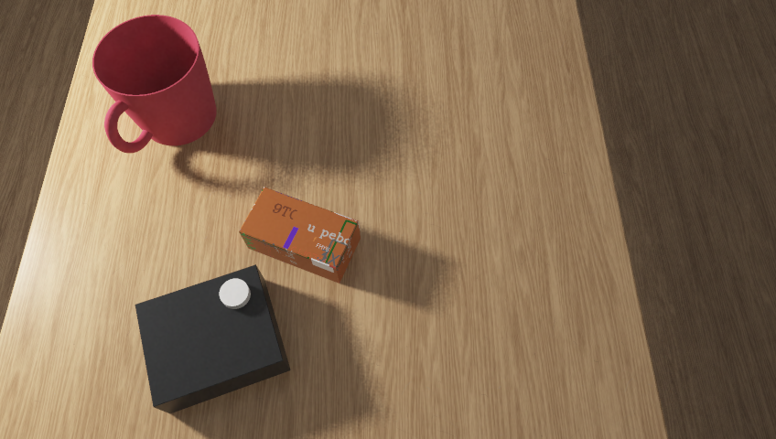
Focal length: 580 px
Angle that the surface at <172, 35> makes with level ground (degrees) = 86
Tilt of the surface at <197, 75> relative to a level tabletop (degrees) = 86
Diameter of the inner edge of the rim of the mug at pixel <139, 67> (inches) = 3.5
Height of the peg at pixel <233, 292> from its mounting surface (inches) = 0.3
